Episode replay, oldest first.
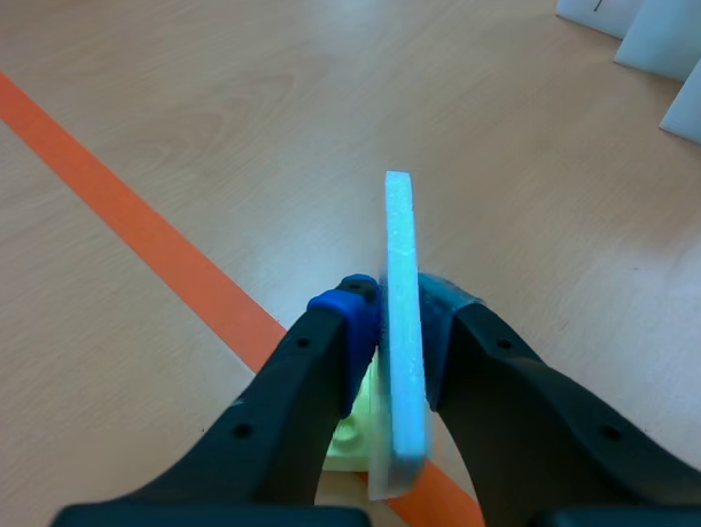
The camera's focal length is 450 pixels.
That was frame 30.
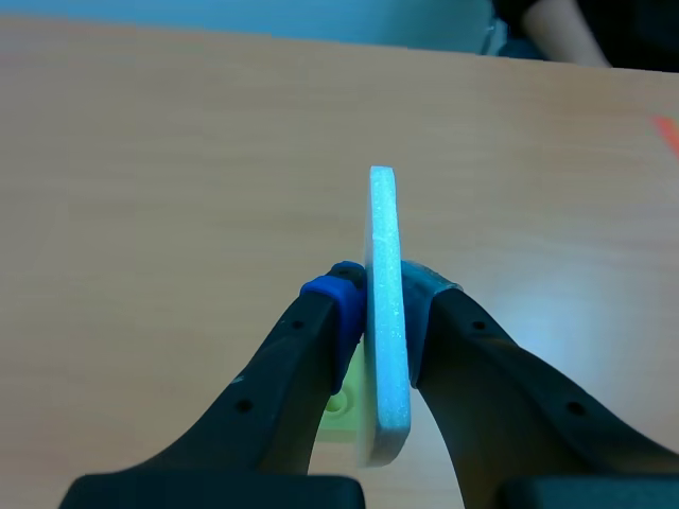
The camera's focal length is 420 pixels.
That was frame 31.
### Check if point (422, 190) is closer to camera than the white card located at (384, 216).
No

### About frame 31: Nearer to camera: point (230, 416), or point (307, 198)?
Closer: point (230, 416)

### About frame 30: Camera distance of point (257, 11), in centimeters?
32.2 centimeters.

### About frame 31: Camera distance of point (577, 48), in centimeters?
About 65.0 centimeters.

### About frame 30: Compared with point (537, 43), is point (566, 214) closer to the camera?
Yes

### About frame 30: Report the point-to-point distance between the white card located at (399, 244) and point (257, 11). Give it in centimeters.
Close to 30.2 centimeters.

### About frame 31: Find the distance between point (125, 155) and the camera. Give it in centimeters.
The depth is 32.1 centimeters.

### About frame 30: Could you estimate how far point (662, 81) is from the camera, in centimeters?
It's about 27.3 centimeters away.

